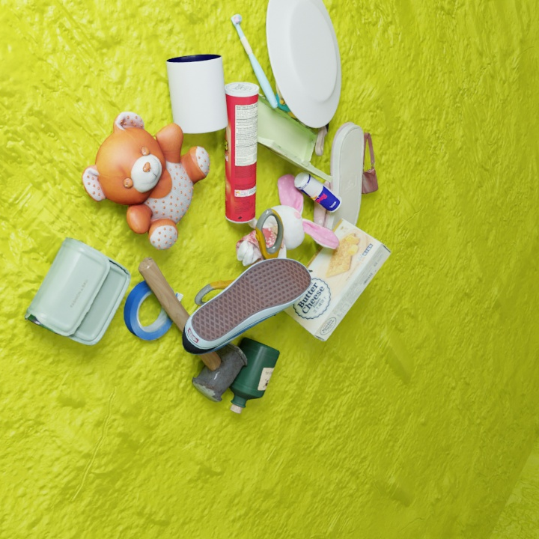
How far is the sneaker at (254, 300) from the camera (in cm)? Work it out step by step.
Opposite edges: (182, 344), (307, 269)
True span parallel to the image plane: about 23.1 cm
Span in pixels = sqrt((307 - 182)^2 + (344 - 269)^2) = 146 px
Focal length: about 690 px
Distance = focal length * true span / span in pixels = 690 * 23.1 / 146 = 109.2 cm
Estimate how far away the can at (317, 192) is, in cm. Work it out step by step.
Opposite edges: (295, 175), (338, 208)
True span parallel to the image plane: about 9.5 cm
Span in pixels = sqrt((338 - 295)^2 + (208 - 175)^2) = 54 px
Distance = focal length * true span / span in pixels = 690 * 9.5 / 54 = 121.4 cm
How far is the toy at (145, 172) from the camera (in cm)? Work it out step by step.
Opposite edges: (182, 131), (127, 222)
True span parallel to the image plane: about 14.6 cm
Span in pixels = sqrt((182 - 127)^2 + (222 - 131)^2) = 106 px
Distance = focal length * true span / span in pixels = 690 * 14.6 / 106 = 95.0 cm
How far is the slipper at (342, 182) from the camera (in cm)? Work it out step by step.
Opposite edges: (352, 122), (331, 230)
True span parallel to the image plane: about 20.7 cm
Span in pixels = sqrt((352 - 331)^2 + (230 - 122)^2) = 110 px
Distance = focal length * true span / span in pixels = 690 * 20.7 / 110 = 129.8 cm
